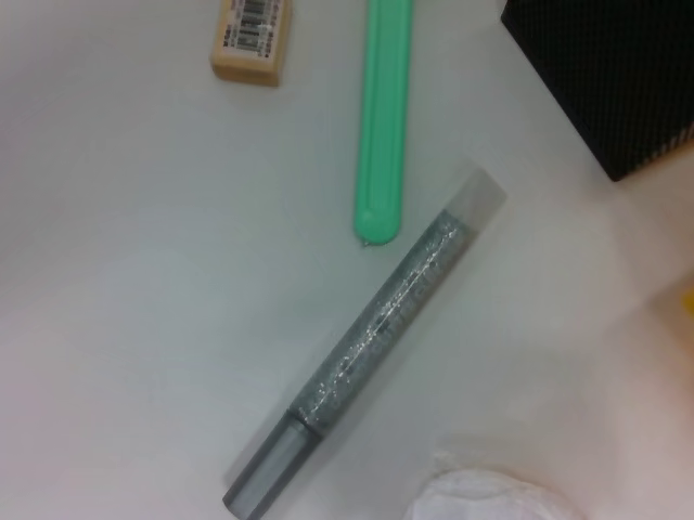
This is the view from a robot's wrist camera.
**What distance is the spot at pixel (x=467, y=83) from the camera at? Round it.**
9 inches

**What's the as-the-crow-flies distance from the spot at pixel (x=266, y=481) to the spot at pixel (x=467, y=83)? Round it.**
6 inches

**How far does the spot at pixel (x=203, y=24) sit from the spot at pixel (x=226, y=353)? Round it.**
4 inches

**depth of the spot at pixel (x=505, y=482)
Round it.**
7 inches

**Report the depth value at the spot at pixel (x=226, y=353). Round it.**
8 inches

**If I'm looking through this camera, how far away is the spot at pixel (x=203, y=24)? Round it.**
9 inches

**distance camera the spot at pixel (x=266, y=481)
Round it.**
8 inches

